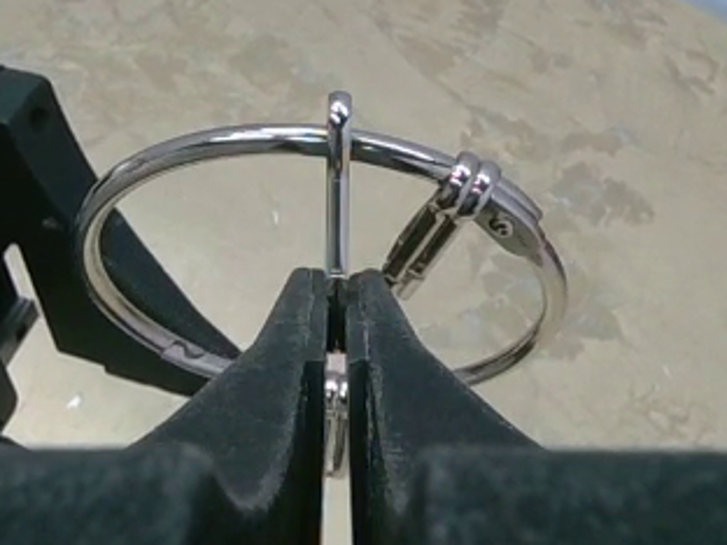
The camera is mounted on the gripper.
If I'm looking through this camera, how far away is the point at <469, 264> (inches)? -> 20.9 in
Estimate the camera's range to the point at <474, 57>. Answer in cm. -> 60.5 cm
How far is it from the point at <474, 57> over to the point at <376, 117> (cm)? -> 8.6 cm
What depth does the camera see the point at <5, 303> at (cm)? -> 27.0 cm
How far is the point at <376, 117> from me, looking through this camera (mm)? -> 575 mm
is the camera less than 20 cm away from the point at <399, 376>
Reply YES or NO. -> YES
